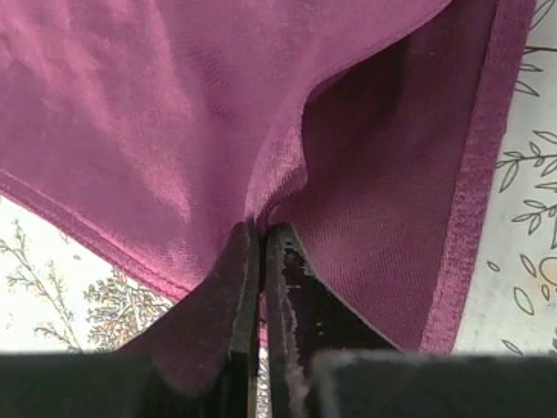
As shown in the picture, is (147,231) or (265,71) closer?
(265,71)

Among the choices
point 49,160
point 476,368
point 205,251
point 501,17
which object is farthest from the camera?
point 49,160

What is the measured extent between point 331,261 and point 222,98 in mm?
61

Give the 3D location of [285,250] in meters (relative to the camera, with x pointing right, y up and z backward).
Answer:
(0.001, -0.007, -0.123)

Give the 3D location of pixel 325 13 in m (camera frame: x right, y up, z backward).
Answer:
(0.013, 0.054, -0.179)

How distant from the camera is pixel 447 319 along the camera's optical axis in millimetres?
170

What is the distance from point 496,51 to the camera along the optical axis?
0.152m

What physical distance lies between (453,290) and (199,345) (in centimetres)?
10.2

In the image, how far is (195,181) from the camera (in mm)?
215

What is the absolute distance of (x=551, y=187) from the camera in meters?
0.149

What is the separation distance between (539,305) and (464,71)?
5.7 centimetres

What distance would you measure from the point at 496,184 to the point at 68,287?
17.4cm

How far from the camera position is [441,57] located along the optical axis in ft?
0.523

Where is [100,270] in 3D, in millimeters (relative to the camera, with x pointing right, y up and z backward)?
(-67, -23, -249)

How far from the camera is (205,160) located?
0.211 m

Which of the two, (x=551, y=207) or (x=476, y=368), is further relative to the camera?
(x=551, y=207)

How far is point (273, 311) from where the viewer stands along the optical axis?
0.324 ft

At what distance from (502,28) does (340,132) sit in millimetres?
49

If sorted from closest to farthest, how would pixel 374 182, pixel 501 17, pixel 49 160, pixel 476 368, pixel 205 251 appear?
pixel 476 368, pixel 501 17, pixel 374 182, pixel 205 251, pixel 49 160

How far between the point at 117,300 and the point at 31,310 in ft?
0.188

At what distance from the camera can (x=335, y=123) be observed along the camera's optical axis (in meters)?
0.176

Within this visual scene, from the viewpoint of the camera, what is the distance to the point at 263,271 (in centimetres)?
11.6
